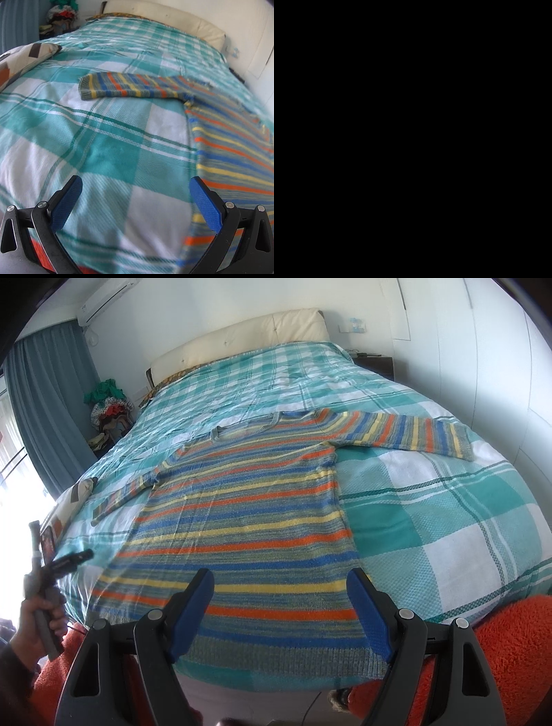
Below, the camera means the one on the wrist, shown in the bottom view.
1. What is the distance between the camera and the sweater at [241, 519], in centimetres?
26.2cm
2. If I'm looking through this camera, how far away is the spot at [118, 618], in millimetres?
191mm
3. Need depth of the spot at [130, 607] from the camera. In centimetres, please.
19.8cm
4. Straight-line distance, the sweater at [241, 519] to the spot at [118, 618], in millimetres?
219mm
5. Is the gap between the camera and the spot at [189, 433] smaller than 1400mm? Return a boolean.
true
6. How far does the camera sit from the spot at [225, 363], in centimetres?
130.4cm
